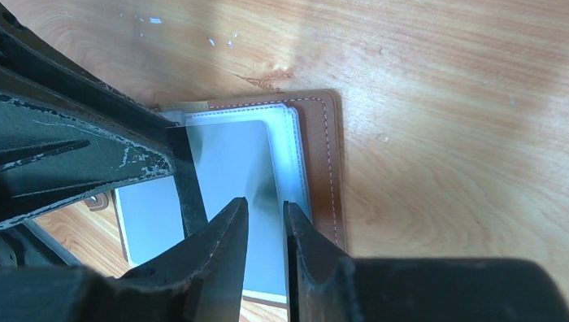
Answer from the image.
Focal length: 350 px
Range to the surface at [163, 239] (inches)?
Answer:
It's about 7.9 inches away.
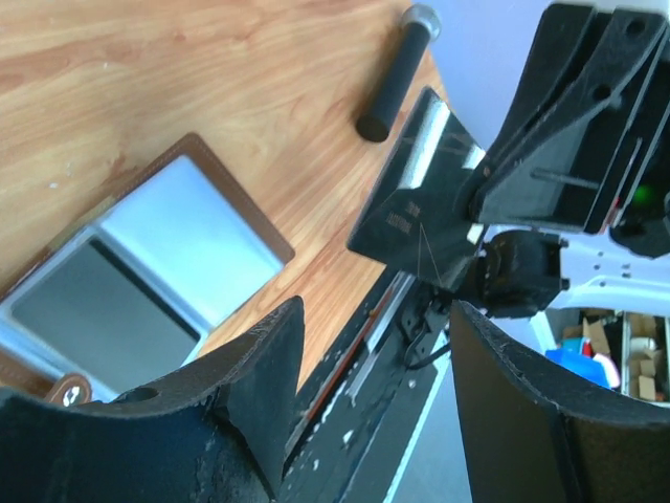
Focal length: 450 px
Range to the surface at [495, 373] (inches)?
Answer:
It's about 3.4 inches away.
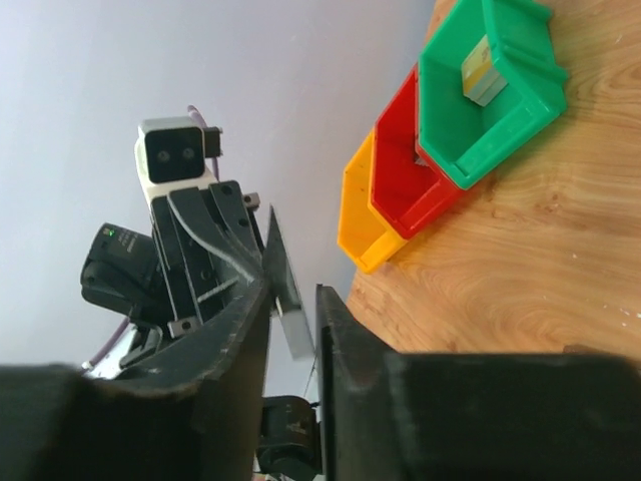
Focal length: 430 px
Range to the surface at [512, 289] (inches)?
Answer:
It's about 15.1 inches away.
